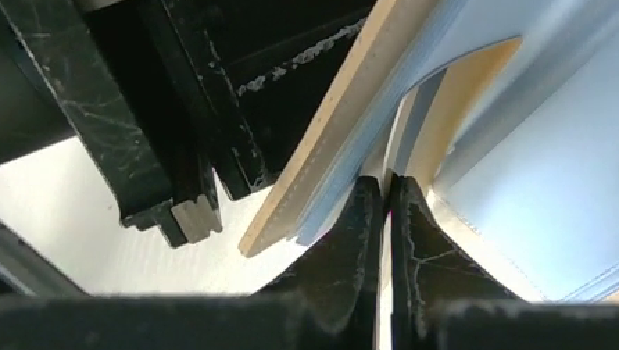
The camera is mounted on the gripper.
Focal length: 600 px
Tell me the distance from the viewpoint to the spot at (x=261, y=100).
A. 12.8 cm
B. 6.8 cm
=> A.
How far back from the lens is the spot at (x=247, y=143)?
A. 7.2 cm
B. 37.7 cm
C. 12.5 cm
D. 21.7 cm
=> C.
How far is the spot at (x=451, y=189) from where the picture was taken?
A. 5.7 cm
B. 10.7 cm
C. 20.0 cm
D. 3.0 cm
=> C.
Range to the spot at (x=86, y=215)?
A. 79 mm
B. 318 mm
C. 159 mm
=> B.
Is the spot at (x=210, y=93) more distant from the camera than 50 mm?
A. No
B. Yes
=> B.
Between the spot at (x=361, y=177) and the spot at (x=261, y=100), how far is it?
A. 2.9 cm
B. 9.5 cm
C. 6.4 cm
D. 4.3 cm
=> A.
